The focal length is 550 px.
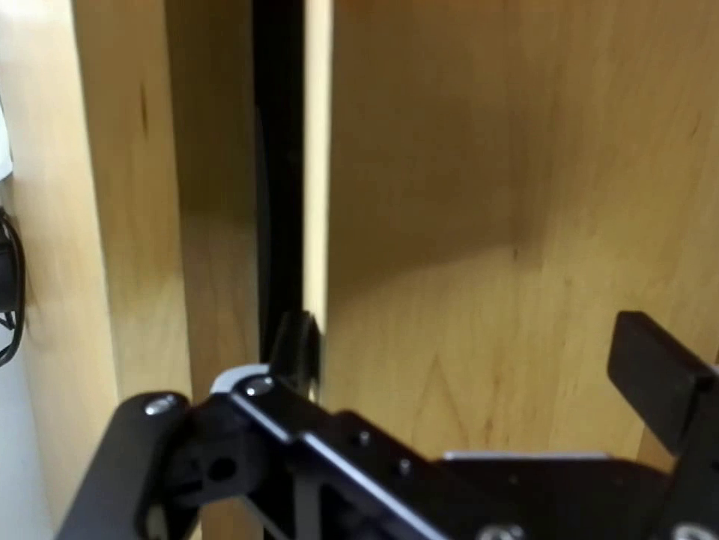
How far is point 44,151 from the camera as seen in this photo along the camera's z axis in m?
0.212

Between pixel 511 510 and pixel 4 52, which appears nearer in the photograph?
pixel 511 510

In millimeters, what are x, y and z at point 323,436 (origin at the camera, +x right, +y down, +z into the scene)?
(-6, 28, 91)

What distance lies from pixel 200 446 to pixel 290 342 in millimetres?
35

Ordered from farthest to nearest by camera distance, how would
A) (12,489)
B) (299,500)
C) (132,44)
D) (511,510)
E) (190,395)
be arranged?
(12,489) → (190,395) → (132,44) → (299,500) → (511,510)

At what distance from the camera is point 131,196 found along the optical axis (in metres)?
0.152

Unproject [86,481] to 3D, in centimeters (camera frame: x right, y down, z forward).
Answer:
(-4.3, 3.3, 8.6)

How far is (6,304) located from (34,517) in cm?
34.8

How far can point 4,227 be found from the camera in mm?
411

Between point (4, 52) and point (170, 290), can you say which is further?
point (4, 52)

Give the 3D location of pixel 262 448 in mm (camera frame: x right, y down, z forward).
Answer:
(-20, 36, 111)

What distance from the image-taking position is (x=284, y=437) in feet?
0.312

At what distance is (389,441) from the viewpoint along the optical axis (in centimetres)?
9.0

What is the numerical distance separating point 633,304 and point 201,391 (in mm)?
179

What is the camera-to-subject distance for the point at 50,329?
1.012 ft

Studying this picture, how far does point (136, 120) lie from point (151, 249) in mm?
36

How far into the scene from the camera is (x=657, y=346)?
136 mm

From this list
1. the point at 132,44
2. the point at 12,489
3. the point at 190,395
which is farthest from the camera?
the point at 12,489

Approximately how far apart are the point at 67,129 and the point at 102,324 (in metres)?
0.058

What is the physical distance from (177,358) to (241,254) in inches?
1.65

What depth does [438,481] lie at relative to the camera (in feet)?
0.258

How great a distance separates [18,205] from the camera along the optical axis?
35.2cm

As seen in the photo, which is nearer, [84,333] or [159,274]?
[159,274]
